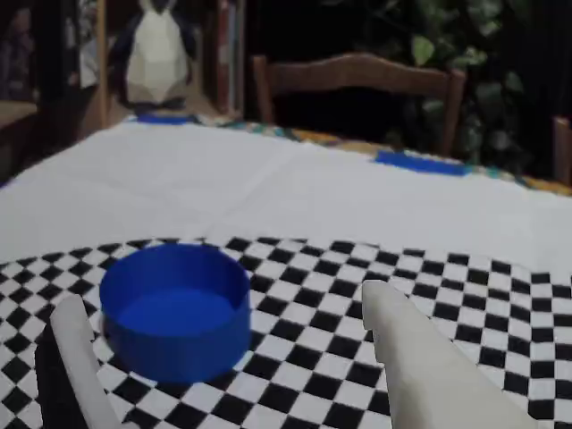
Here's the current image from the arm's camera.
Give me the depth of the box @ (175, 311). Give it in inches.

12.9

So how far away from us is pixel (28, 163) in this picture, in inches?

46.8

Is pixel (257, 256) nearer than 10 in to the camera or not? Reply YES or NO.

NO

What depth would a depth sensor at the camera report for pixel (332, 67), in inches?

31.7

Of pixel (185, 92) and pixel (213, 264), which has the smaller depth?

pixel (213, 264)

